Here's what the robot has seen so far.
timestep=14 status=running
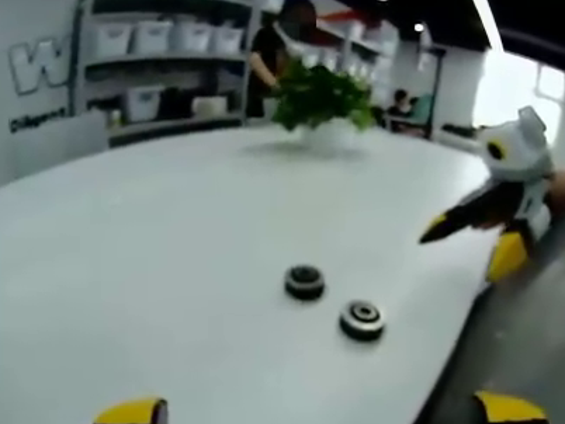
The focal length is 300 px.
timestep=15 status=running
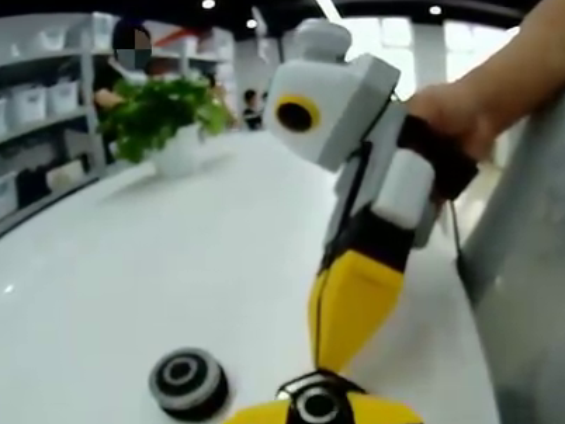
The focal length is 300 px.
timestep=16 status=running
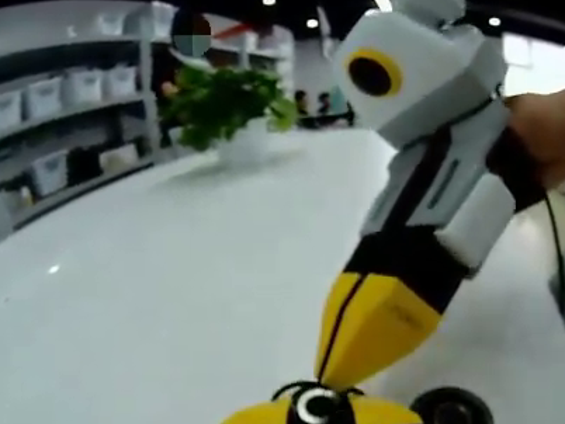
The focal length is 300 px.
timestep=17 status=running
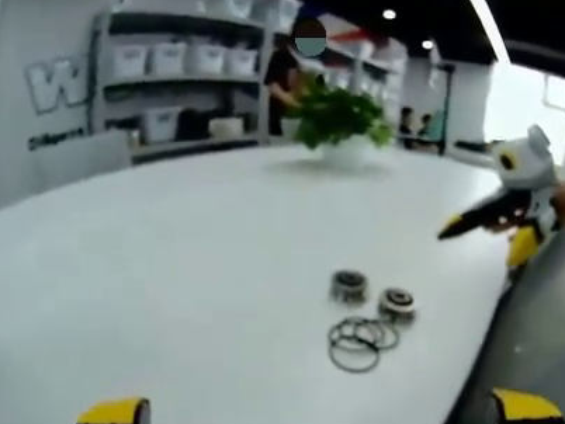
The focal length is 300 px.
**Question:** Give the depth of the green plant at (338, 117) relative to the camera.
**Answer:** Around 0.898 meters.

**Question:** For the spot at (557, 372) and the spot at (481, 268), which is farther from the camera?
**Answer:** My answer is the spot at (481, 268).

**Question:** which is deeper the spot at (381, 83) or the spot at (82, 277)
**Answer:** The spot at (381, 83) is deeper.

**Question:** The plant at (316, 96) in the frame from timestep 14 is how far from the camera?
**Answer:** Maybe 0.856 meters.

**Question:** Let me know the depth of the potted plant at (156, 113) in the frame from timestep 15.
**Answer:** Roughly 0.679 meters from the viewpoint.

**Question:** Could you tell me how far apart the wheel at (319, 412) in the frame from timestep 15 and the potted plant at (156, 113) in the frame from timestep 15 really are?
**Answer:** 0.744 meters

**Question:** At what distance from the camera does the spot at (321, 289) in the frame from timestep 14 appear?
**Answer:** Looks like 0.300 meters.

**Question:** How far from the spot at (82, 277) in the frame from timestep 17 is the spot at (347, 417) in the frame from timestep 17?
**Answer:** Around 0.365 meters.

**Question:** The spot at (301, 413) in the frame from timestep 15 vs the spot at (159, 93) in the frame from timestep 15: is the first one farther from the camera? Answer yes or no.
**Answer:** no

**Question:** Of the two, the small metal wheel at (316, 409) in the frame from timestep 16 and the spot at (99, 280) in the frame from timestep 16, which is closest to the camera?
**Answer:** The small metal wheel at (316, 409) in the frame from timestep 16 is the nearer one.

